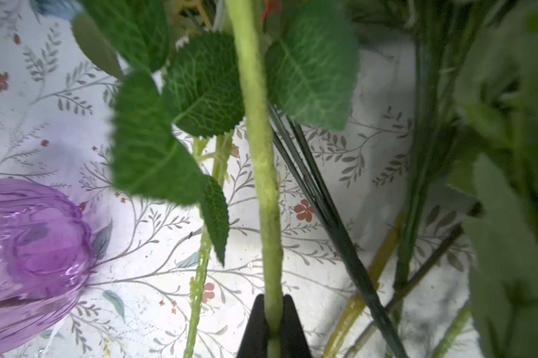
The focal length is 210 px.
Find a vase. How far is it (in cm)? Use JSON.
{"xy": [31, 239], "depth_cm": 16.6}
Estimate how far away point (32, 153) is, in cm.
17.8
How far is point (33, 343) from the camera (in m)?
0.172
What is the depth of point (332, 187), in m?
0.141
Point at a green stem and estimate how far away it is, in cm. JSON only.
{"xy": [452, 332], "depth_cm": 12.0}
